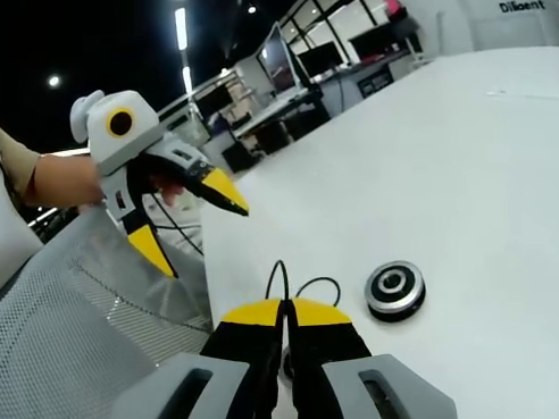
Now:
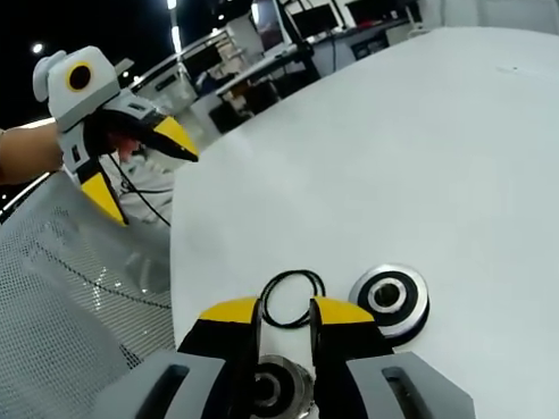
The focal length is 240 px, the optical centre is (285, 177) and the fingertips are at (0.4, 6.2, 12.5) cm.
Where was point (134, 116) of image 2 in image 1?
[180, 165]
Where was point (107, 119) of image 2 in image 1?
[150, 162]
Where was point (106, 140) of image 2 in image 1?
[148, 181]
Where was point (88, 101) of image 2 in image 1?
[130, 146]
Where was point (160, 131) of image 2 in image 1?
[208, 183]
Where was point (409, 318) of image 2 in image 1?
[406, 298]
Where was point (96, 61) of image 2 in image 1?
[137, 108]
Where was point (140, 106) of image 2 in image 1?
[185, 153]
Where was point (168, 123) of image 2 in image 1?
[216, 175]
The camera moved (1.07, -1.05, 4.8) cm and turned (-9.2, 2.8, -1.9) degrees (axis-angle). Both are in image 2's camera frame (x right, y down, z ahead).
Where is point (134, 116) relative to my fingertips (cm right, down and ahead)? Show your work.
In image 1: (180, 165)
Lens distortion: too large to triangulate
Depth ≈ 17.9 cm
Right of the camera ≈ -13.5 cm
Down from the camera ≈ -5.5 cm
From the fingertips = (right, down, depth) − fingertips = (-13.5, -5.5, 17.9) − (0.4, 6.2, 12.5) = (-13.9, -11.7, 5.4) cm
Would closing now pinch that exact spot? no
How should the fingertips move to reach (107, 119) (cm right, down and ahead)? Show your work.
In image 1: (150, 162)
Lens distortion: too large to triangulate
Depth ≈ 18.9 cm
Right of the camera ≈ -18.1 cm
Down from the camera ≈ -5.9 cm
From the fingertips = (right, down, depth) − fingertips = (-18.1, -5.9, 18.9) − (0.4, 6.2, 12.5) = (-18.5, -12.1, 6.4) cm
Would closing now pinch that exact spot? no
